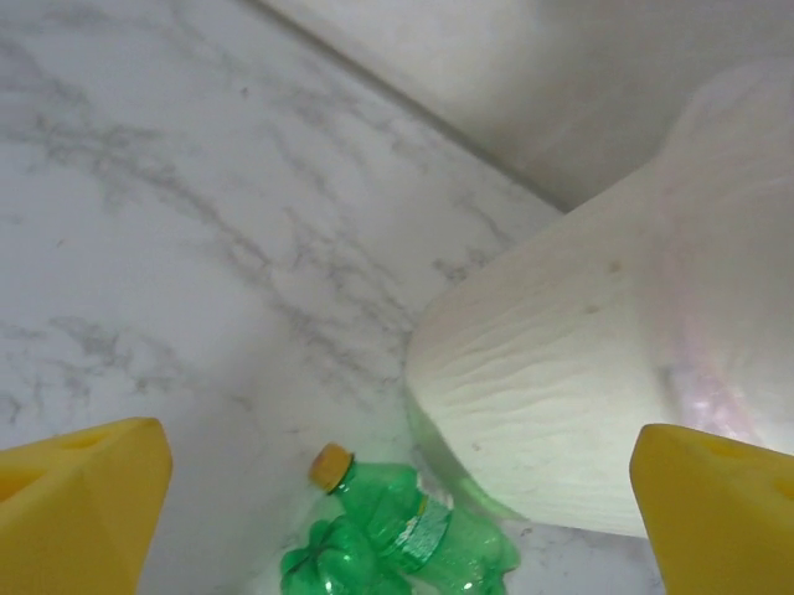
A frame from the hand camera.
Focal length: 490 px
Q: Would a sideways shift to the camera's right take the gripper toward or away from the yellow cap near (331, 464)?
A: away from
Q: To move the green plastic bottle near (455, 550) onto the spot of the yellow cap near (331, 464) by the shortest path, which way does it go in the image, right or left?
A: left
